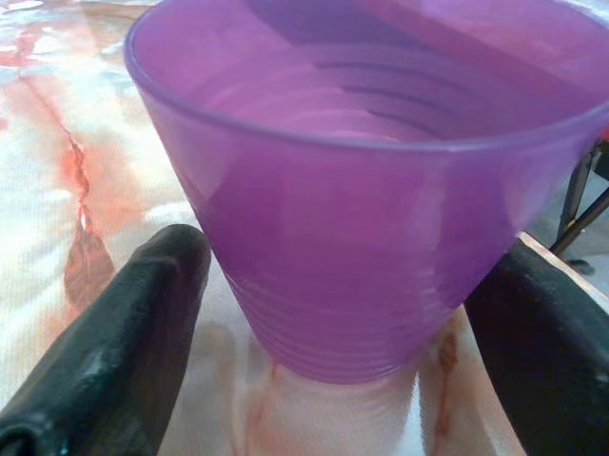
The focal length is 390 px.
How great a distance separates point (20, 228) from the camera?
0.448 feet

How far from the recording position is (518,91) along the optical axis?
74 mm

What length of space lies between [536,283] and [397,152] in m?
0.043

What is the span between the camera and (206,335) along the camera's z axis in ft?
0.345

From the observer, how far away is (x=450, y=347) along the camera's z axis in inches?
4.07

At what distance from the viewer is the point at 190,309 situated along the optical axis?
0.079 meters

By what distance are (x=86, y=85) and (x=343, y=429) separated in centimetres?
23.1

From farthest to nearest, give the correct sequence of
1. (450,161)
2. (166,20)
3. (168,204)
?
(168,204), (166,20), (450,161)

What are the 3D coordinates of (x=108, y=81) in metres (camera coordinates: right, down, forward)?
(-0.119, -0.084, 0.223)

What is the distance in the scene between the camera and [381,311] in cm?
6.5

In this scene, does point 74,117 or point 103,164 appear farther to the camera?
point 74,117

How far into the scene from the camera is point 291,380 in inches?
3.82

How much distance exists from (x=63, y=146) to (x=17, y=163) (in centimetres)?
1.9

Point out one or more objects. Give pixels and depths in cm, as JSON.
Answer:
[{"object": "cup", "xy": [362, 218], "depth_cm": 5.2}]

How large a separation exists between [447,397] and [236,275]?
61 mm

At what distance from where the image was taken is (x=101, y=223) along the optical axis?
138mm

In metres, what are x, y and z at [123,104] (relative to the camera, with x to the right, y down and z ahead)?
(-0.100, -0.064, 0.202)
